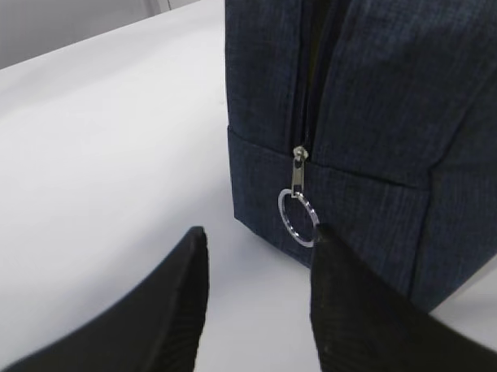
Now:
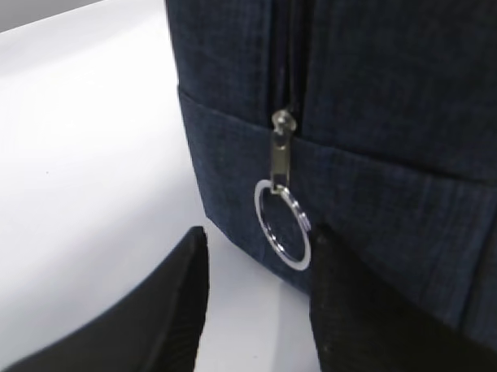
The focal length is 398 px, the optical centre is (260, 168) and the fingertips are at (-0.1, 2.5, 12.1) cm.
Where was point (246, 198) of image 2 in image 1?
[271, 201]
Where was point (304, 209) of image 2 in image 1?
[313, 207]
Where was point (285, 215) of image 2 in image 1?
[299, 212]
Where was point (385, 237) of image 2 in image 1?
[363, 224]
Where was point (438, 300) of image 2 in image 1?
[396, 263]
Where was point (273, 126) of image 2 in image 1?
[294, 155]
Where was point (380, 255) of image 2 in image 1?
[360, 236]
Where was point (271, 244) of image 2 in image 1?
[289, 232]
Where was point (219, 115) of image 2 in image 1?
[257, 148]
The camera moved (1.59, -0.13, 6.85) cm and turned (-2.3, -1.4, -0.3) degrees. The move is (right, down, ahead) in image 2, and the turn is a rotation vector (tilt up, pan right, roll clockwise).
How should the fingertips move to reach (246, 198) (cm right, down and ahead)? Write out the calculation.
Same point in image 1: (271, 201)
Lens distortion: small
Without the rotation = (271, 201) rotated by (2.3, 1.4, 0.3) degrees = (281, 185)
Shift in x = 281 - 246 = 35 px
Pixels from centre = 281 - 260 = 21 px
Depth = (focal length × move right - pixels from centre × move ahead) / shift = (398 × 1.59 - 21 × 6.85) / 35 = (632.82 - 143.85) / 35 = 488.97 / 35 = 14.0 cm
Right of the camera = (x - centre x) × depth / focal length = (246 - 260) × 14.0 / 398 = -0.5 cm
Down from the camera = (y - centre y) × depth / focal length = (198 - 168) × 14.0 / 398 = 1.1 cm
Offset = (right, down, depth) - fingertips = (-0.5, 1.1, 14.0) - (-0.1, 2.5, 12.1) = (-0.4, -1.4, 1.9) cm
Between the fingers? no
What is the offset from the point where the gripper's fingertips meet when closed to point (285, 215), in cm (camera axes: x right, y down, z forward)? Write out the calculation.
Same point in image 1: (299, 212)
Lens distortion: small
Without the rotation = (299, 212) rotated by (2.3, 1.4, 0.3) degrees = (308, 196)
Shift in x = 308 - 285 = 23 px
Pixels from centre = 308 - 260 = 48 px
Depth = (focal length × move right - pixels from centre × move ahead) / shift = (398 × 1.59 - 48 × 6.85) / 23 = (632.82 - 328.8) / 23 = 304.02 / 23 = 13.2 cm
Right of the camera = (x - centre x) × depth / focal length = (285 - 260) × 13.2 / 398 = 0.8 cm
Down from the camera = (y - centre y) × depth / focal length = (215 - 168) × 13.2 / 398 = 1.6 cm
Offset = (right, down, depth) - fingertips = (0.8, 1.6, 13.2) - (-0.1, 2.5, 12.1) = (0.9, -0.9, 1.1) cm
Between the fingers? maybe
